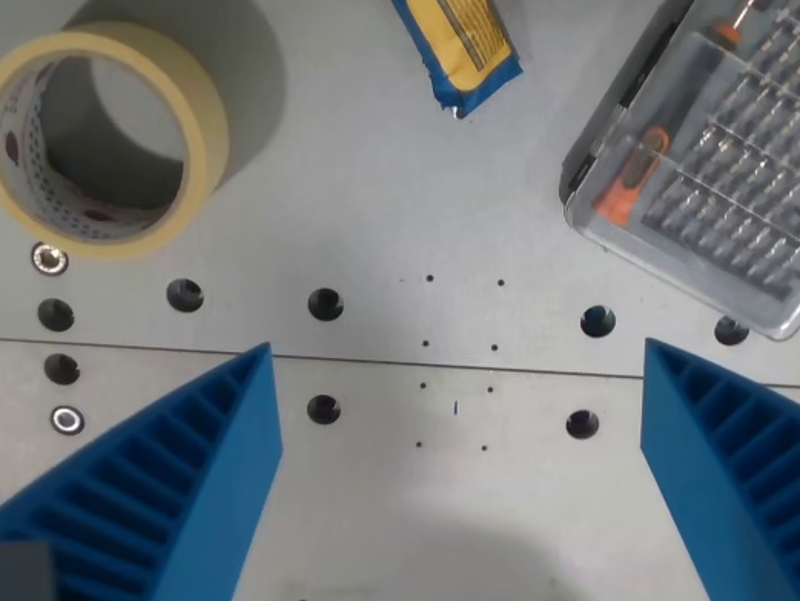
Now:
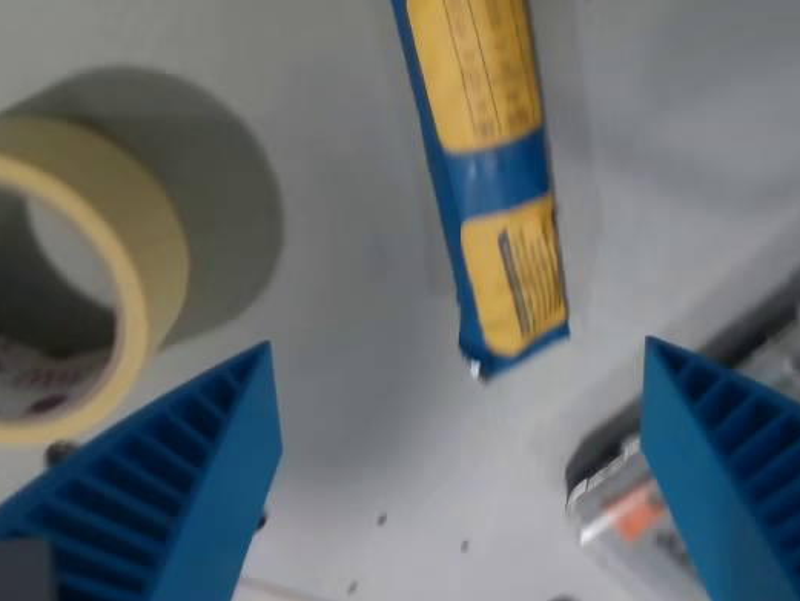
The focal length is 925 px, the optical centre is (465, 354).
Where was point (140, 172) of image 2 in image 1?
[169, 39]
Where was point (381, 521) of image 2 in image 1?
[429, 279]
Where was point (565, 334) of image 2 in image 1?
[519, 71]
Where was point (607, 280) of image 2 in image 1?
[538, 17]
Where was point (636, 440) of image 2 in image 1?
[603, 141]
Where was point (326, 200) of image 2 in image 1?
[307, 20]
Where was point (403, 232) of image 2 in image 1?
[371, 28]
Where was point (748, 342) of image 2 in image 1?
[666, 33]
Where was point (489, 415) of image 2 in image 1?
[484, 164]
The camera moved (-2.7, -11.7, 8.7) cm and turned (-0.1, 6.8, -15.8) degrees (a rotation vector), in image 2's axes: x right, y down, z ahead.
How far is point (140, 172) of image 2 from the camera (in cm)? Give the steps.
Match in image 1: (169, 39)
Lens distortion: small
With the camera's turn undone = (169, 39) rotated by (0.1, -6.8, 15.8) degrees = (147, -63)
Parallax in y = -63 - 172 = -235 px
Pixels from centre = -63 - 354 = -417 px
Depth = (focal length * move down - pixels from centre * move ahead) / parallax = (925 * (-11.7) - (-417) * 8.7) / (-235) = (-10822.5 - (-3627.9)) / (-235) = -7194.6 / (-235) = 30.6 cm
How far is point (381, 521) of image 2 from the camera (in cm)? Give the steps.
Match in image 1: (429, 279)
Lens distortion: small
With the camera's turn undone = (429, 279) rotated by (0.1, -6.8, 15.8) degrees = (342, 254)
Parallax in y = 254 - 521 = -267 px
Pixels from centre = 254 - 354 = -100 px
Depth = (focal length * move down - pixels from centre * move ahead) / parallax = (925 * (-11.7) - (-100) * 8.7) / (-267) = (-10822.5 - (-870)) / (-267) = -9952.5 / (-267) = 37.3 cm
